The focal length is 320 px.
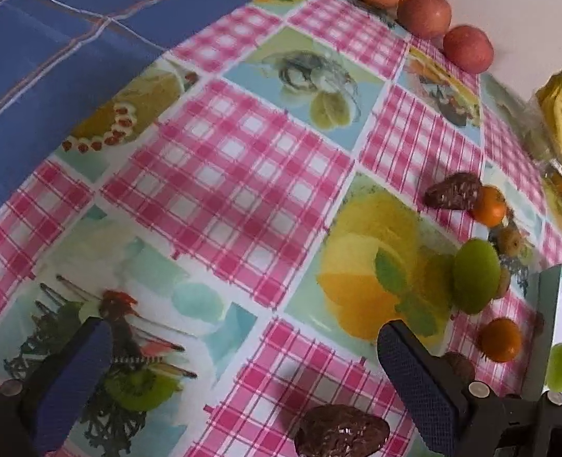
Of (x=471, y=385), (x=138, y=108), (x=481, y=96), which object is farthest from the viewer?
(x=481, y=96)

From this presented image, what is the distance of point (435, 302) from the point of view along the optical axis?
8.04 inches

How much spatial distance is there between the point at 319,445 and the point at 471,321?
0.159m

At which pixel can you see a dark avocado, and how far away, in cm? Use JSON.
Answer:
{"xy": [341, 434], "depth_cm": 12.5}

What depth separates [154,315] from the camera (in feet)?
0.491

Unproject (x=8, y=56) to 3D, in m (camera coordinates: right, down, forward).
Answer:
(-0.239, -0.158, 0.176)

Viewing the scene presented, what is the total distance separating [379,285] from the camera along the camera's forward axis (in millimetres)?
195

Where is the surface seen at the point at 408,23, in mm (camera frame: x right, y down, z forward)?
(185, -277, 349)

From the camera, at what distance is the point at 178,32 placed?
0.764 ft

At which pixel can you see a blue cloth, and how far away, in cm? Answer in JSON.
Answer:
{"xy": [2, 67], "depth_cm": 17.0}

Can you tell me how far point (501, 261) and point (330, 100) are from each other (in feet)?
0.694

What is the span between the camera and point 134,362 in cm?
13.7

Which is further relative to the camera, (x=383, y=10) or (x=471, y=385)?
(x=383, y=10)

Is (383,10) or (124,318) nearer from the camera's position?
(124,318)

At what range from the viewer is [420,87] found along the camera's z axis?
0.966 ft

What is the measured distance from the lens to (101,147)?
0.174 m

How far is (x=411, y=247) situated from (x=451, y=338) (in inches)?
2.90

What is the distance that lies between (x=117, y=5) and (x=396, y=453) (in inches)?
17.36

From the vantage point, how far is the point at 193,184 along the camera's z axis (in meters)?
0.183
